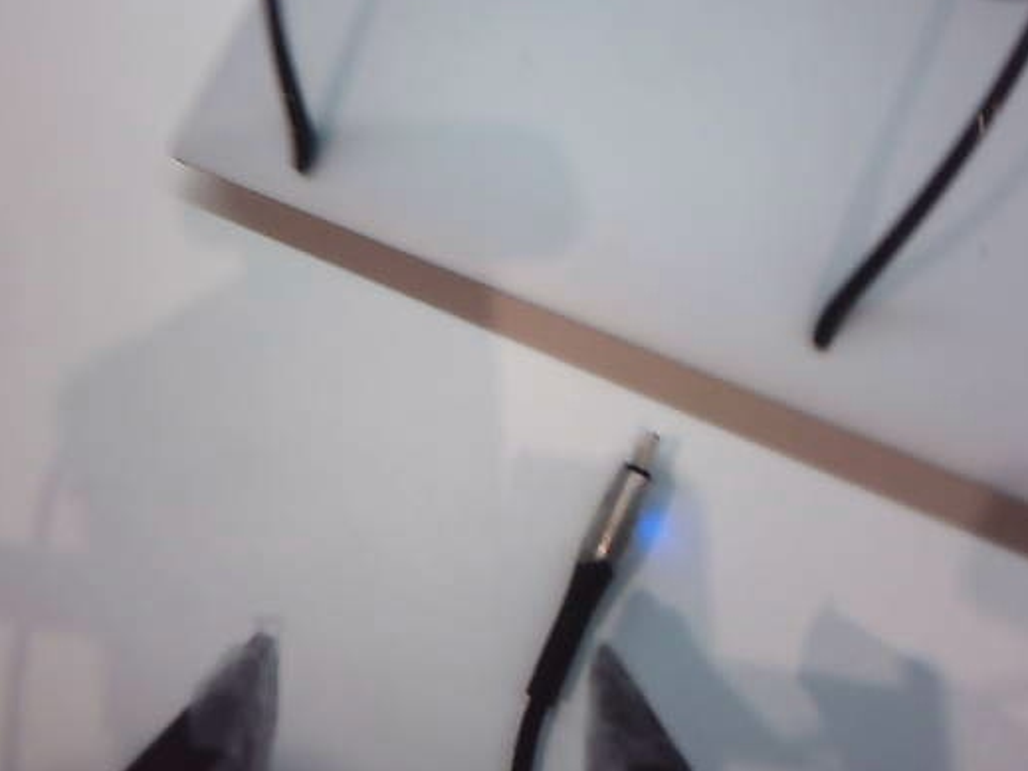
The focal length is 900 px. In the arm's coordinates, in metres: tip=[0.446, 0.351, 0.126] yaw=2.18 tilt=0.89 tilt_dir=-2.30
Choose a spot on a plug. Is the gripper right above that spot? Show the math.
Plug: at (618, 508)
Going straight down, the gripper lands at: (583, 622)
Error right in the image ≈ 0.007 m
Error up in the image ≈ 0.021 m
Image right, in the arm's axes = (cos(yaw), sin(yaw)) = (cos(2.18), sin(2.18)) = (-0.572, 0.820)
Image up, in the arm's axes = (-sin(yaw), cos(yaw)) = (-0.820, -0.572)
Move = error right · image right + error up · image up = 0.007 · (-0.572, 0.820) + 0.021 · (-0.820, -0.572) = (-0.021, -0.006) m
Target = tip + move = (0.446, 0.351) + (-0.021, -0.006) = (0.425, 0.345) m
Distance to move = √((-0.021)² + (-0.006)²) = 0.022 m
Lined up (within 0.02 m)? 0.022 ≥ 0.02, so no
